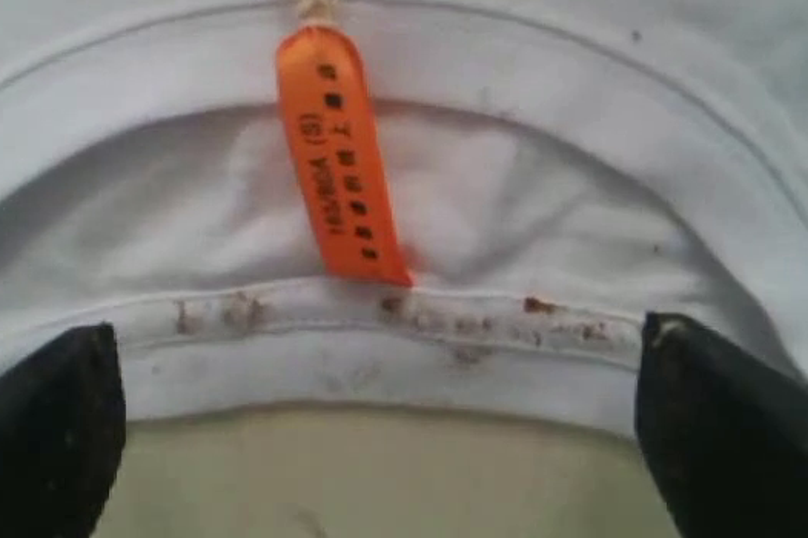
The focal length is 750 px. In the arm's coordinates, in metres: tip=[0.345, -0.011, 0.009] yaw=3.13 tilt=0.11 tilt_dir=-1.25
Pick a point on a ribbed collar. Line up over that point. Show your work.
Ribbed collar: at (387, 337)
Where the gripper would land: (381, 320)
Gap right in the picture: about 0.001 m
Gap up in the picture: about -0.004 m
Picture right, in the arm's axes = (cos(yaw), sin(yaw)) = (cos(3.13), sin(3.13)) = (-1.000, 0.012)
Picture up, in the arm's axes = (-sin(yaw), cos(yaw)) = (-0.012, -1.000)
Move = gap right * picture right + gap up * picture up = 0.001 * (-1.000, 0.012) + (-0.004) * (-0.012, -1.000) = (-0.001, 0.004) m
New position = tip + move = (0.345, -0.011) + (-0.001, 0.004) = (0.344, -0.007) m
Length of the move = sqrt((-0.001)^2 + 0.004^2) = 0.004 m
Lined up already (within 0.02 m)? 0.004 < 0.02, so yes
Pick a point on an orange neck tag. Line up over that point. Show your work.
Orange neck tag: at (337, 157)
Where the gripper would land: (381, 320)
Gap right in the picture: about -0.006 m
Gap up in the picture: about 0.033 m
Picture right, in the arm's axes = (cos(yaw), sin(yaw)) = (cos(3.13), sin(3.13)) = (-1.000, 0.012)
Picture up, in the arm's axes = (-sin(yaw), cos(yaw)) = (-0.012, -1.000)
Move = gap right * picture right + gap up * picture up = -0.006 * (-1.000, 0.012) + 0.033 * (-0.012, -1.000) = (0.006, -0.033) m
New position = tip + move = (0.345, -0.011) + (0.006, -0.033) = (0.351, -0.044) m
Length of the move = sqrt(0.006^2 + (-0.033)^2) = 0.034 m
Lined up already (within 0.02 m)? 0.034 >= 0.02, so no
